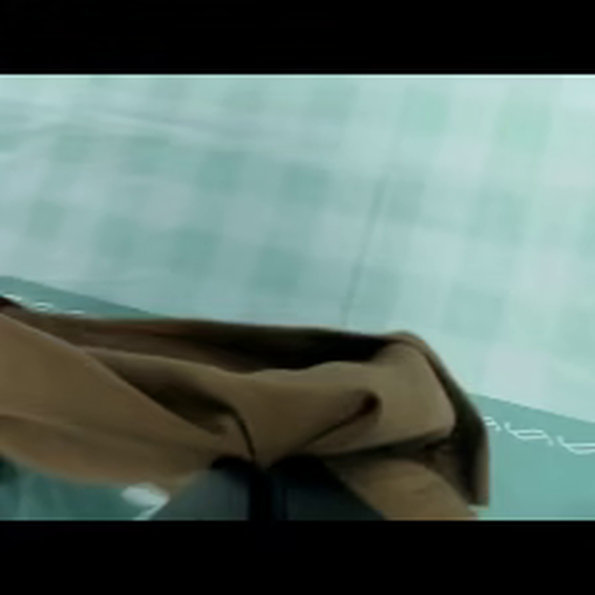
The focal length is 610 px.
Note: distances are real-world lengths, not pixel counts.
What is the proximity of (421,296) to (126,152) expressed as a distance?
0.986ft

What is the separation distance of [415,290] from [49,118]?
1.273 feet

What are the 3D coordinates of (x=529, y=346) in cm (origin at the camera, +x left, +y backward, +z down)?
(-20.4, -45.8, 1.2)

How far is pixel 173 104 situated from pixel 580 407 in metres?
0.430

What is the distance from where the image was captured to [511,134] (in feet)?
1.632

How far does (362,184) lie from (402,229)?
0.174ft

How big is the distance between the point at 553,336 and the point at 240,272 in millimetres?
252

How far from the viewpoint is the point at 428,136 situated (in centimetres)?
51.2

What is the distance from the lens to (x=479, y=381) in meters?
0.461

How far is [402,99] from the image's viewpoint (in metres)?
0.531

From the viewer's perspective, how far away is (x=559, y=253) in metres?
0.467

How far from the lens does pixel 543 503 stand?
0.431m

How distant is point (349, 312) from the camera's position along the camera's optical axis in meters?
0.496

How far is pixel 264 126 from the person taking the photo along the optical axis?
0.547 metres

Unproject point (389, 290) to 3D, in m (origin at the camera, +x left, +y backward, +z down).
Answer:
(-0.106, -0.492, -0.032)

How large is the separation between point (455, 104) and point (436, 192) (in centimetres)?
8.4

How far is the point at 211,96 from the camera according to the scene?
0.565 m

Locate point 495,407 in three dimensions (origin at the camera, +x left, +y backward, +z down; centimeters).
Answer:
(-17.7, -45.5, 5.8)
